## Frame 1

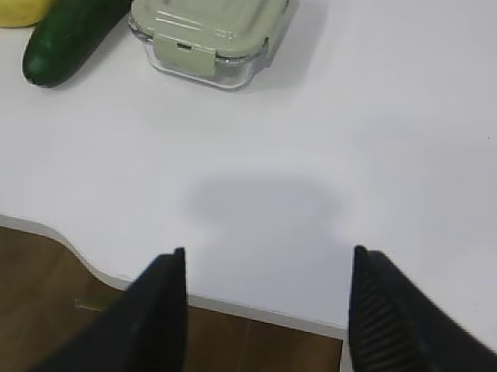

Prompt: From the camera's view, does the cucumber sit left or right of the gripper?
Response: left

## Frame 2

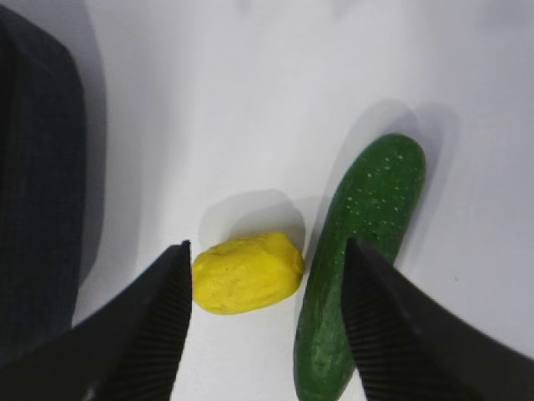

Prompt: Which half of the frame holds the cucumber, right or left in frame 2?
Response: right

